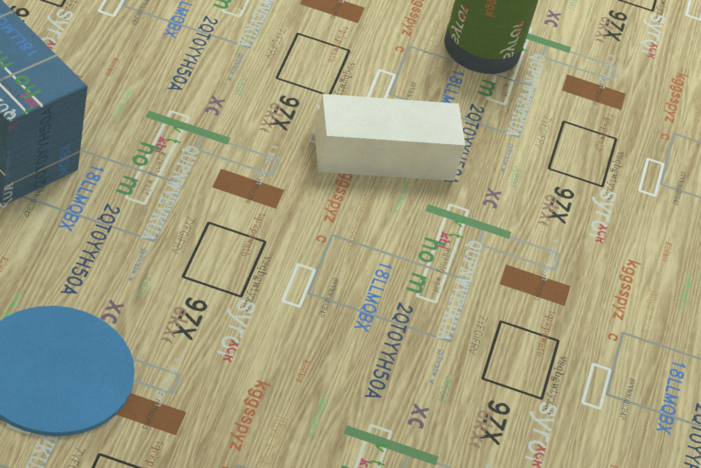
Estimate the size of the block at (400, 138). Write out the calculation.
True size ~ 10.3 cm
Opposite edges: (314, 132), (464, 143)
Size in pixels = sqrt((464 - 314)**2 + (143 - 132)**2) = 150 px
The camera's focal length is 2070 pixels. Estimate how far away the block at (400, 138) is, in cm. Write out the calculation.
Distance from the camera = focal length * true size / size in pixels = 2070 * 10.3 / 150 = 142.1 cm
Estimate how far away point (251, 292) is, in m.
1.337
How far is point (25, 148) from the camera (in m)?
1.322
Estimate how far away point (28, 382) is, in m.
1.253
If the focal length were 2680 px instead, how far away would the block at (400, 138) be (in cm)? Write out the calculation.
Distance from the camera = focal length * true size / size in pixels = 2680 * 10.3 / 150 = 184.0 cm
